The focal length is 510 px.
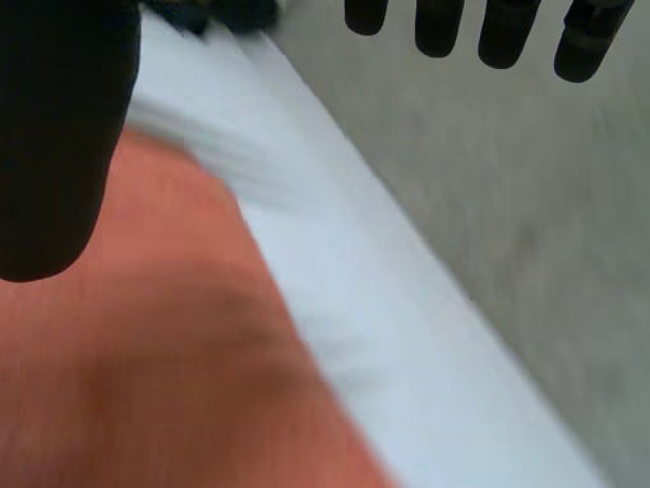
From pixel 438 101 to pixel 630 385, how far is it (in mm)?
428

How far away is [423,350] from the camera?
41.7 cm

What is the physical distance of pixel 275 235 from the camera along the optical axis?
0.38m

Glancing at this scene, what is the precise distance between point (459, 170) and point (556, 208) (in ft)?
0.45

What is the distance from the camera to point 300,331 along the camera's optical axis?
1.026 feet

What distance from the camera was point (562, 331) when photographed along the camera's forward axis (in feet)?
1.92

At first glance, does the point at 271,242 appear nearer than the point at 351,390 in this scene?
No

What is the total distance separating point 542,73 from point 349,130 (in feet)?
0.95

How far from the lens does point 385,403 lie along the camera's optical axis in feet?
1.06

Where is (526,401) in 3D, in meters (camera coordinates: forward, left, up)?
(0.505, -0.205, -0.160)

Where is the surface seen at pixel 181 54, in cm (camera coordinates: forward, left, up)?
(52.3, 14.8, 19.7)

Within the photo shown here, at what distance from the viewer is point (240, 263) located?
305 millimetres

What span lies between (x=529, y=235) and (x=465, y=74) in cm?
24.0

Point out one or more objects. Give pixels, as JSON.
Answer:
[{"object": "orange cloth", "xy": [132, 418]}]

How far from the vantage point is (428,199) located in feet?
2.29

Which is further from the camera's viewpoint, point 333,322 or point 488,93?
point 488,93

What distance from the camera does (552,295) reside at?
0.59 metres

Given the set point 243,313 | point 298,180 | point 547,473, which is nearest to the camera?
point 243,313
